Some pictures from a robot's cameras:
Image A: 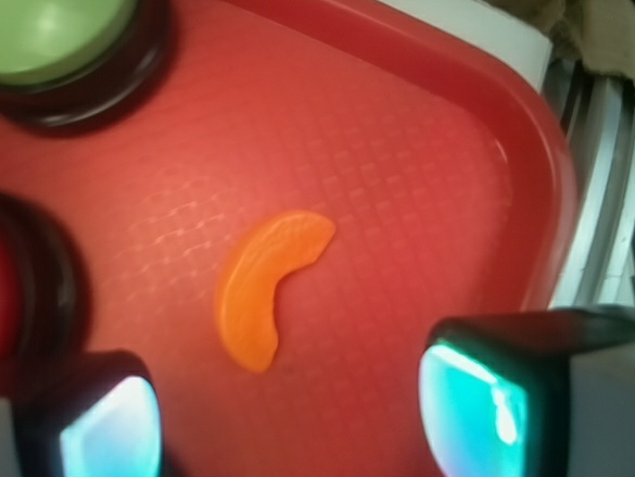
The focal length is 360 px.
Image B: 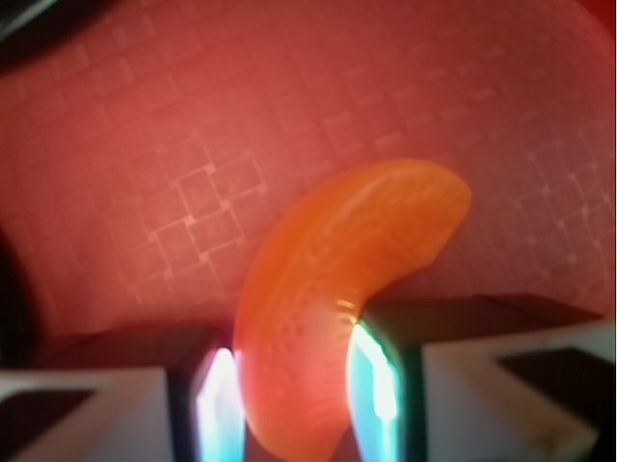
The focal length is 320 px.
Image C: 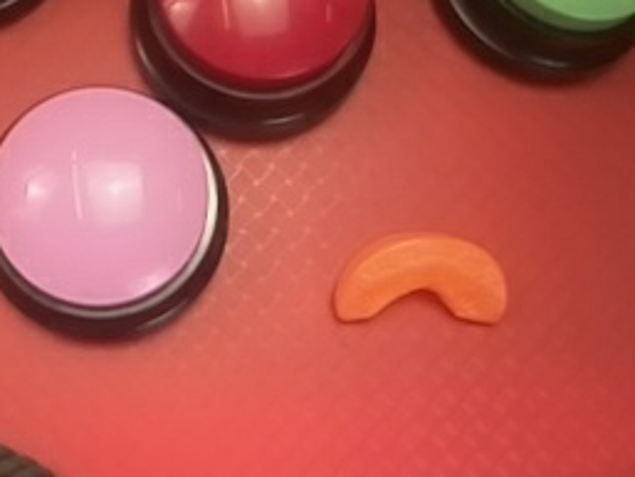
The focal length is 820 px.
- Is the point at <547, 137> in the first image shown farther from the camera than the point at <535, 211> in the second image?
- yep
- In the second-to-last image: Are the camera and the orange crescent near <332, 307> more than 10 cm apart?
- nope
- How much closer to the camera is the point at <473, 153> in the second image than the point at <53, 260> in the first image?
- 4.6 cm
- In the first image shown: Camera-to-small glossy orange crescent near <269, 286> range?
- 12.6 cm
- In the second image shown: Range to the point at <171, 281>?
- 6.6 cm
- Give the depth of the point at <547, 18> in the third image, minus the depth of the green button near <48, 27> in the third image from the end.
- 20.8 cm
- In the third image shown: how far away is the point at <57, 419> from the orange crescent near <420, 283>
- 13.7 cm
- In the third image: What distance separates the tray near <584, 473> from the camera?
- 31.0 cm
